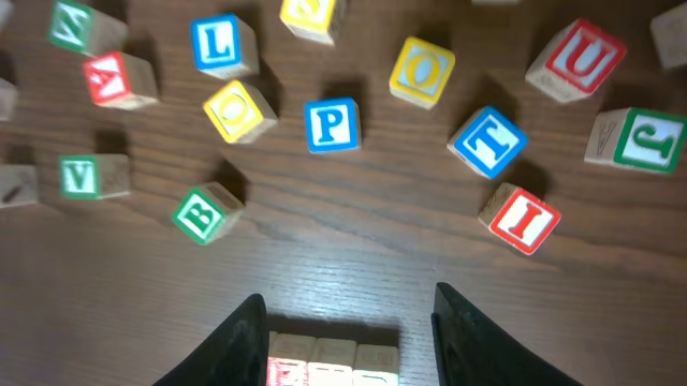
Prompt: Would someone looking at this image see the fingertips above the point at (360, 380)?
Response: yep

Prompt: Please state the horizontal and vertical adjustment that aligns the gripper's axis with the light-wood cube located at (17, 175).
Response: 25.1cm left, 2.9cm down

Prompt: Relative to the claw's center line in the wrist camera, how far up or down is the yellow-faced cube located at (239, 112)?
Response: 2.6cm up

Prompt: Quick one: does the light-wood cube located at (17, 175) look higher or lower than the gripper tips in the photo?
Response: higher

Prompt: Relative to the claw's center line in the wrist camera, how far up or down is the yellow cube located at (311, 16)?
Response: 8.0cm up

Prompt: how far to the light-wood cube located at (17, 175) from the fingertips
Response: around 30.7cm

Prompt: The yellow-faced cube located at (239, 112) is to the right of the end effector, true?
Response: nope

